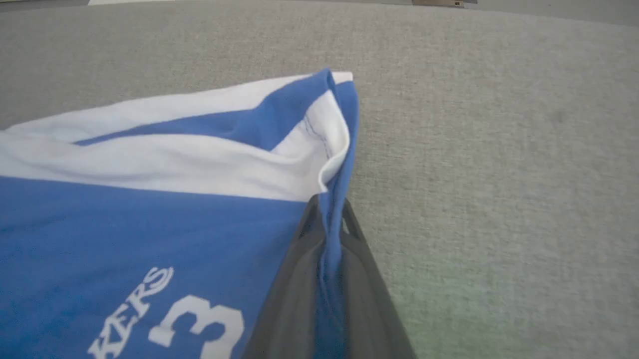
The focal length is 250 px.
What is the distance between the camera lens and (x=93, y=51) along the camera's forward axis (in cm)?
15.3

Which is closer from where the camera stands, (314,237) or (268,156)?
(314,237)

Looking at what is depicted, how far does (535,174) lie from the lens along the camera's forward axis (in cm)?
10.9

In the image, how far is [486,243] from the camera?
101 mm

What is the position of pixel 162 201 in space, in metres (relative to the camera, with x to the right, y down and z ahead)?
(-0.070, 0.010, 0.109)

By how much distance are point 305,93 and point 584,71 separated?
0.498 ft

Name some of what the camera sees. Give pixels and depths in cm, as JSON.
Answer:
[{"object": "garment", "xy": [150, 210], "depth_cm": 10.7}]

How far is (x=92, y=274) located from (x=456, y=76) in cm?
19.1

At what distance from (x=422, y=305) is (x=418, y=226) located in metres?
0.031

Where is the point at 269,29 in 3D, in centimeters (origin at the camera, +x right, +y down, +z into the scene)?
(-3.1, -9.1, 15.0)

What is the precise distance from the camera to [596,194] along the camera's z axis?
0.105 meters

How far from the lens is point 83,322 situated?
89mm

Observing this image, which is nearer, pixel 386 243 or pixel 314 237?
pixel 314 237

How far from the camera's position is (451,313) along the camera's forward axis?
9.5 centimetres

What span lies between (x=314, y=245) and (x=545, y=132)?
124 mm

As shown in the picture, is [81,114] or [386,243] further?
[81,114]

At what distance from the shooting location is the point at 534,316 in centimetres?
9.2

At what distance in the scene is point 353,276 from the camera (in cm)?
6.7
